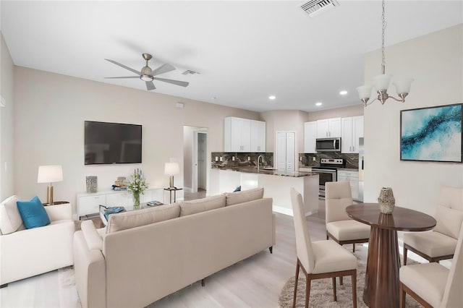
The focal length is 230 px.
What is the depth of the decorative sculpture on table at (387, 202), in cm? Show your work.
Edges: (386, 187), (386, 214)
Actual size ~ 24.0 cm
Size in the image = 214 - 187 = 27 px
Depth = focal length * actual size / size in the image = 230 * 24.0 / 27 = 204.4 cm
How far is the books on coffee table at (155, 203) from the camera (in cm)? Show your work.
Edges: (146, 204), (162, 202)
Actual size ~ 28.7 cm
Size in the image = sqrt((162 - 146)**2 + (204 - 202)**2) = 16 px
Depth = focal length * actual size / size in the image = 230 * 28.7 / 16 = 412.6 cm
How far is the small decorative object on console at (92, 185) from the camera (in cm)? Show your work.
Edges: (91, 175), (91, 193)
Actual size ~ 34.9 cm
Size in the image = 193 - 175 = 18 px
Depth = focal length * actual size / size in the image = 230 * 34.9 / 18 = 445.9 cm
